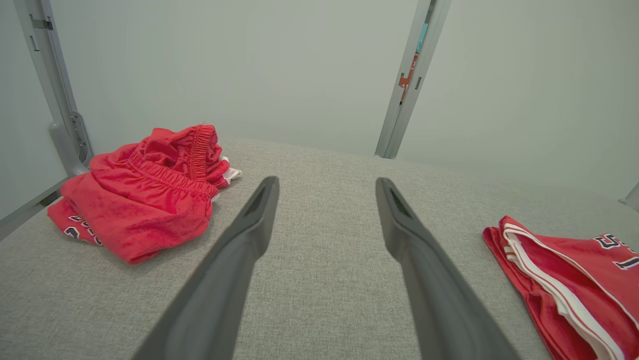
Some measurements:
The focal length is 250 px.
What is the distance between the spot at pixel x=566, y=234 and the jersey at pixel x=564, y=285, measured point to point in cm? Format: JSON
Answer: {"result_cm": 16.3}
The spot at pixel x=337, y=14 or the jersey at pixel x=564, y=285: which one is farther away from the camera? Format: JSON
Answer: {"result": "spot at pixel x=337, y=14"}
Verify: the spot at pixel x=500, y=215 has smaller depth from the camera than the spot at pixel x=508, y=16. Format: JSON
Answer: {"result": true}
Could you work out the distance between the spot at pixel x=187, y=179 and the spot at pixel x=559, y=106 in cm? Format: JSON
Answer: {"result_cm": 101.6}
Is the spot at pixel x=69, y=199 nearer to the point the photo was taken from than the spot at pixel x=559, y=106? Format: JSON
Answer: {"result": true}
How far apart, point to point, are the spot at pixel x=500, y=215 and the spot at pixel x=508, y=16 in cm? Format: JSON
Answer: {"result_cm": 57.8}
Next, the distance between the spot at pixel x=337, y=14 and the spot at pixel x=69, y=199. In cm, please. Format: JSON
Answer: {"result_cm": 64.9}
